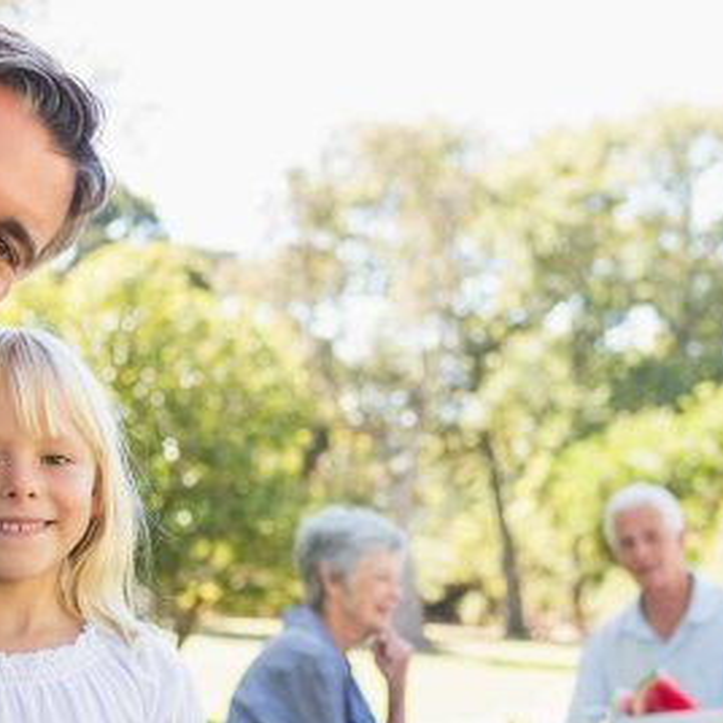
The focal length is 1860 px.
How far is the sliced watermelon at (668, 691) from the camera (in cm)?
527.0
